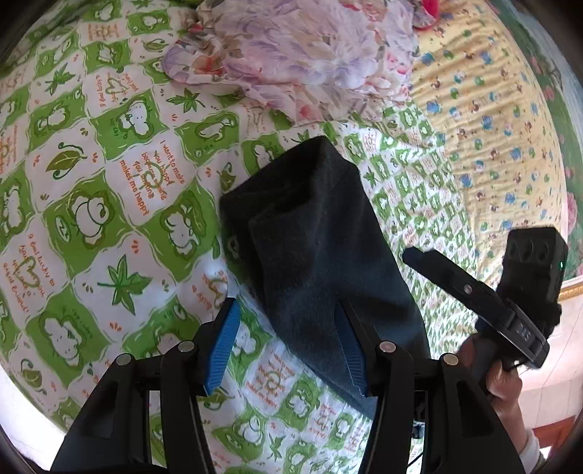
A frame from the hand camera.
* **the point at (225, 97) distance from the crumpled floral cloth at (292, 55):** 7.9 centimetres
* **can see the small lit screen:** N
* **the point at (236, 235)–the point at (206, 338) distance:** 7.4 centimetres
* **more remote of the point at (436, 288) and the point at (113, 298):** the point at (436, 288)
